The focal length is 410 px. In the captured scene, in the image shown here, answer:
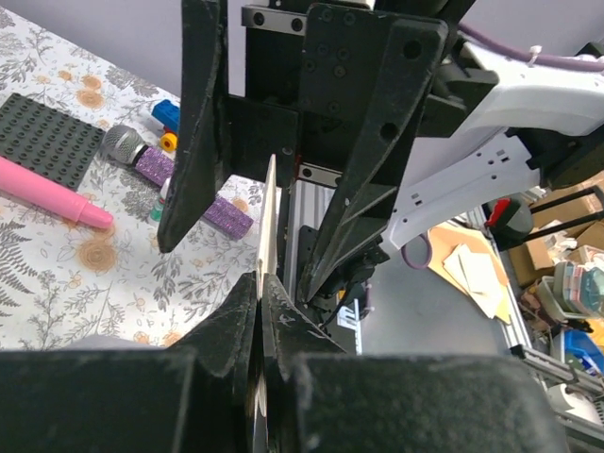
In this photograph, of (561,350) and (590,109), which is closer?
(590,109)

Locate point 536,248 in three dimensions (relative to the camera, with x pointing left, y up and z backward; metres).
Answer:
(-1.604, -0.153, -2.926)

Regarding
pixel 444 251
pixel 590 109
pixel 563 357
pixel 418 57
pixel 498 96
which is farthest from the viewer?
pixel 563 357

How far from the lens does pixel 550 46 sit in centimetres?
69.1

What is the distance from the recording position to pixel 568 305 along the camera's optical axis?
2.63 m

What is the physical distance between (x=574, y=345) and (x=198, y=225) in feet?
9.05

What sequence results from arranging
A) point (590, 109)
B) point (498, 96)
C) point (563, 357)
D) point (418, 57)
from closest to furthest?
point (418, 57), point (498, 96), point (590, 109), point (563, 357)

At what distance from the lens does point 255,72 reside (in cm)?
21.8

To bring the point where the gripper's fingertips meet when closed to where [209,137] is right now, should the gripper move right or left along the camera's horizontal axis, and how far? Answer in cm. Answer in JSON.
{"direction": "left", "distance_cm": 3.1}

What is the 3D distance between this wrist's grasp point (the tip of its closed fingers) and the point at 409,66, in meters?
0.10

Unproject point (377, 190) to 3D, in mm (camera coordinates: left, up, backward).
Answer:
(-37, 18, -206)

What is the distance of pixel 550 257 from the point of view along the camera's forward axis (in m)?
2.83

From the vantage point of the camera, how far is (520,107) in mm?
365

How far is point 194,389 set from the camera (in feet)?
0.13

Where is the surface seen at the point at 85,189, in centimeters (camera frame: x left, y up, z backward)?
(28.3, 4.9, -50.6)

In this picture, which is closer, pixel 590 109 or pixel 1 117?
pixel 590 109

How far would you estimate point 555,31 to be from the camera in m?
0.67

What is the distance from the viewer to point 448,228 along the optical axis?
3.077 feet

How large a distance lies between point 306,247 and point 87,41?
1.714 feet

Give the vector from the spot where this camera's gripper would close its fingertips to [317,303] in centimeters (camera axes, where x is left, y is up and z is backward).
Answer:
(-3.8, -9.3, -45.5)

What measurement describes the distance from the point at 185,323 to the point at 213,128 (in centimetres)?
33.6

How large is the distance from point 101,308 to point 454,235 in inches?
29.92

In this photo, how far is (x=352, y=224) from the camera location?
0.686ft

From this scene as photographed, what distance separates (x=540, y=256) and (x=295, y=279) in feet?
9.12

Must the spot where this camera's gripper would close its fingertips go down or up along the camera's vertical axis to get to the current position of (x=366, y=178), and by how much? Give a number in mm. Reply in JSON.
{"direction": "up", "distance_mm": 41}

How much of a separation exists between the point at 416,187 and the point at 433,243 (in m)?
0.41
